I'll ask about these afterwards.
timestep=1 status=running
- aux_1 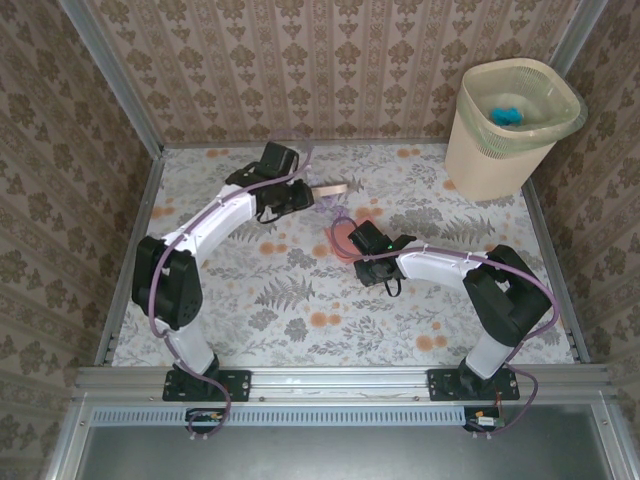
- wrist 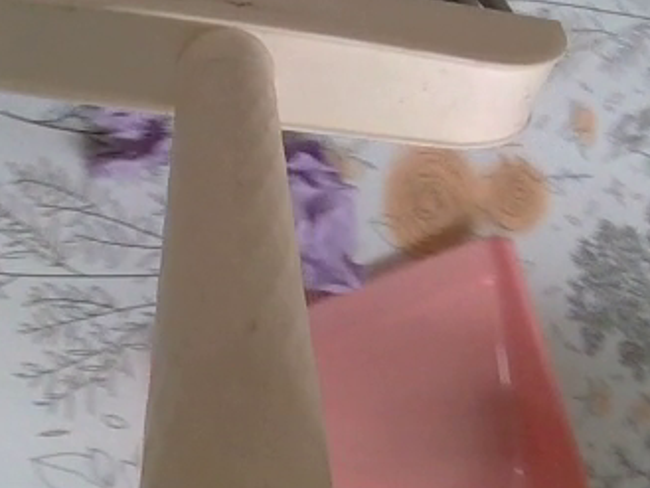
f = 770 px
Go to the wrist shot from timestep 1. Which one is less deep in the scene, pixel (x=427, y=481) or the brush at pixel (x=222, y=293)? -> I'd say the brush at pixel (x=222, y=293).
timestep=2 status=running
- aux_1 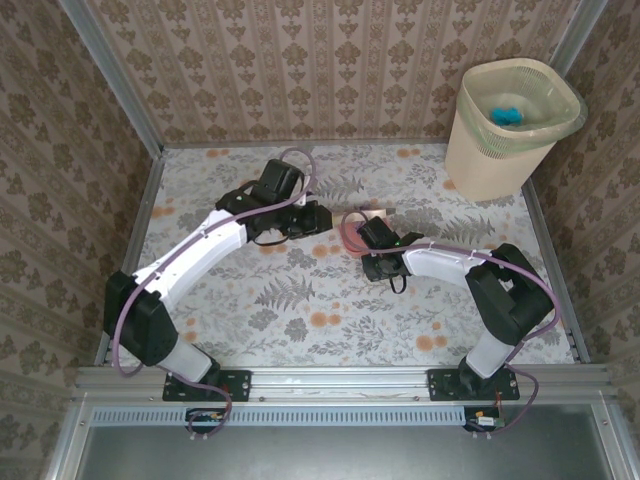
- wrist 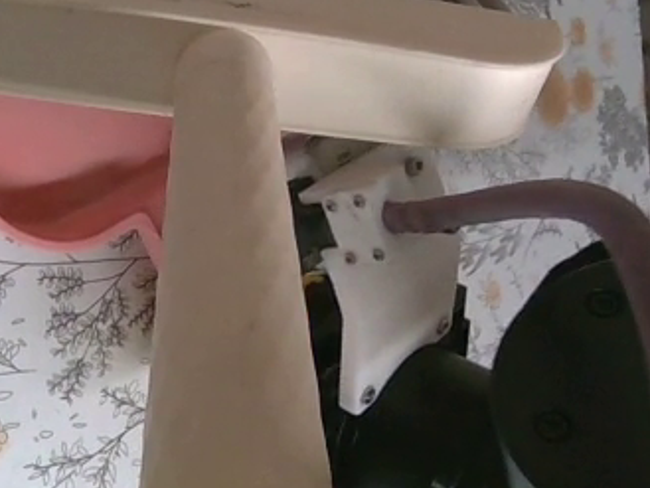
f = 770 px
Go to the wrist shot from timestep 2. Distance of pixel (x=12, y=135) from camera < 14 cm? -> No
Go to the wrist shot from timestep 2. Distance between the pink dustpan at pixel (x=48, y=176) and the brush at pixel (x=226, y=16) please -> Estimated: 15.0 cm.
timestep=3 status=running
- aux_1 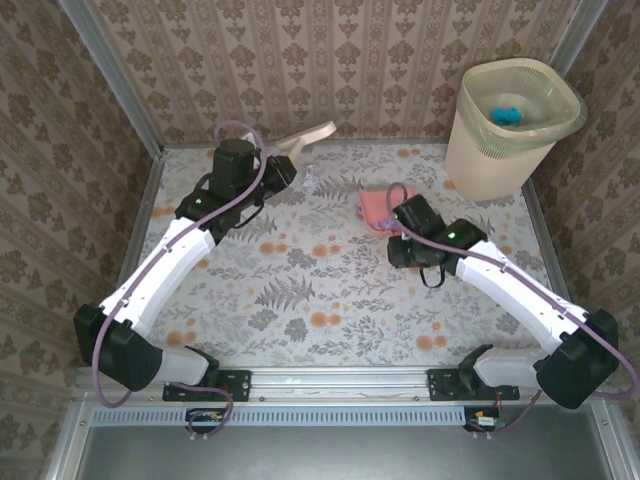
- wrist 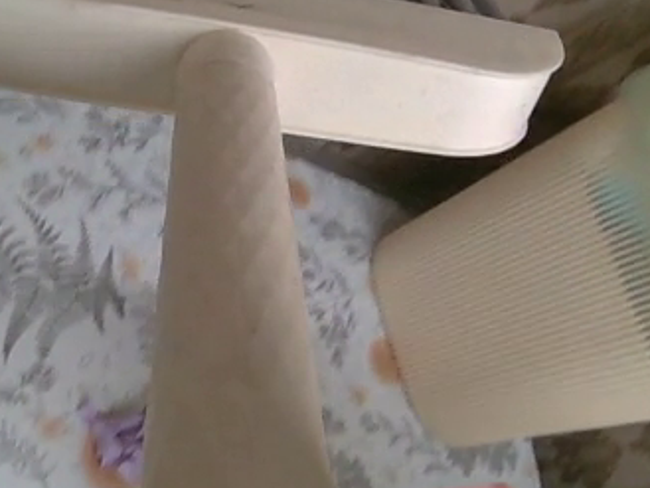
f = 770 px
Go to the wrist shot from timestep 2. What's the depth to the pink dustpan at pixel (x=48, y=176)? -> It's 27.6 cm away.
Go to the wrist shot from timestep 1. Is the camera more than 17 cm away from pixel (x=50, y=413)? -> Yes
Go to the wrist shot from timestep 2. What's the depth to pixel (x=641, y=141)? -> Close to 61.9 cm.
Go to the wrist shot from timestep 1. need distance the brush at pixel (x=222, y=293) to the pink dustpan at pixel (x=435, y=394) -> They're about 21.2 cm apart.
